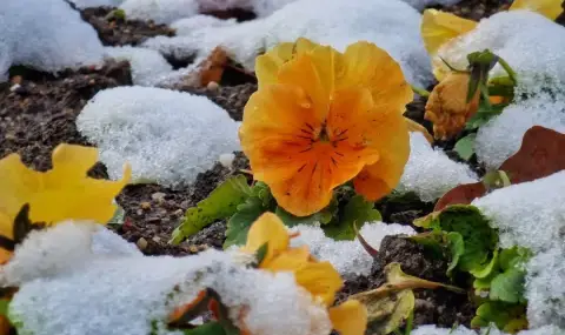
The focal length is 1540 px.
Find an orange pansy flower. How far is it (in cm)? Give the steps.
Location: (327, 124)
Edges: (254, 175), (400, 69)
Span in pixels = sqrt((400 - 254)**2 + (175 - 69)**2) = 180 px
True span ~ 6.5 cm
Depth = focal length * true span / span in pixels = 1540 * 6.5 / 180 = 55.6 cm
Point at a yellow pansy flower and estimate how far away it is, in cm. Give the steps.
Location: (305, 272)
Edges: (253, 223), (365, 328)
Span in pixels = sqrt((365 - 253)**2 + (328 - 223)**2) = 154 px
True span ~ 4.2 cm
Depth = focal length * true span / span in pixels = 1540 * 4.2 / 154 = 42.0 cm
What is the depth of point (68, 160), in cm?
41.7
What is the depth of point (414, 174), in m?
0.628
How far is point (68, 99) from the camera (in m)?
0.776
